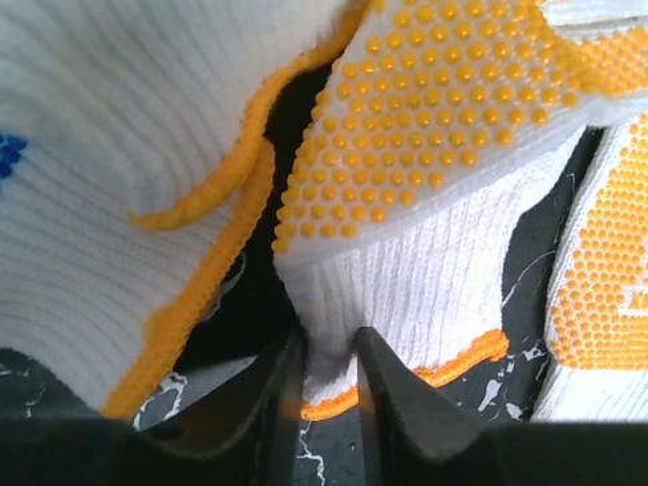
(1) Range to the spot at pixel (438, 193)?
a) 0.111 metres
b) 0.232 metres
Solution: a
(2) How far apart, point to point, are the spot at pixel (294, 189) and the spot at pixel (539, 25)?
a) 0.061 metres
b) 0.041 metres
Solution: a
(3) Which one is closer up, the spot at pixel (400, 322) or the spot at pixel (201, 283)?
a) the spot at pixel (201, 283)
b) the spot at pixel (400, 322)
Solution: a
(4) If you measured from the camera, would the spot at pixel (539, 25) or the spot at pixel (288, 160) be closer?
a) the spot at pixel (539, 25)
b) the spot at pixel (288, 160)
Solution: a
